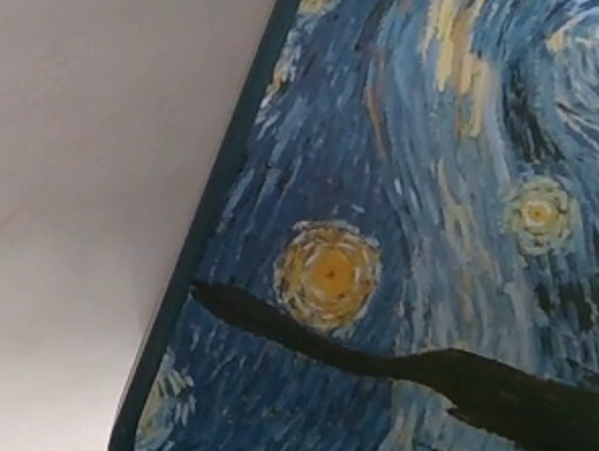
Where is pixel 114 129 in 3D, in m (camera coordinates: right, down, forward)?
(-0.039, -0.020, 0.166)

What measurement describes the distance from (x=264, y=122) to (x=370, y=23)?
0.018m

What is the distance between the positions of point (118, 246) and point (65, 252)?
0.037ft

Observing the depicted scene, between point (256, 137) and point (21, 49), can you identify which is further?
point (21, 49)

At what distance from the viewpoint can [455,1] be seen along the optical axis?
3.95 inches

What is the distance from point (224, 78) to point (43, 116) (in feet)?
0.128

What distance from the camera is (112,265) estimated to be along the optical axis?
167 millimetres

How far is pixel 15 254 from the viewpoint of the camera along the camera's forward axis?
0.536 feet

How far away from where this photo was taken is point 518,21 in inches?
4.00

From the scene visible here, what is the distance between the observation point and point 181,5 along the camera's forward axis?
168 mm

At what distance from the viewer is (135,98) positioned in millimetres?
167

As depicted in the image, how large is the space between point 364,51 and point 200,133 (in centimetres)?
7.5

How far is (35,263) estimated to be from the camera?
0.164 meters

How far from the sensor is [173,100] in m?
0.168

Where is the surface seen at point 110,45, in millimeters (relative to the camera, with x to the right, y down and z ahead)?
(-40, -38, 166)

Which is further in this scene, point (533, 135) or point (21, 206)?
point (21, 206)

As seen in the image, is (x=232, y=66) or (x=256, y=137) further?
(x=232, y=66)

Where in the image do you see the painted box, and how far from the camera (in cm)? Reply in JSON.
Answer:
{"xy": [551, 149], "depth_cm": 10.4}
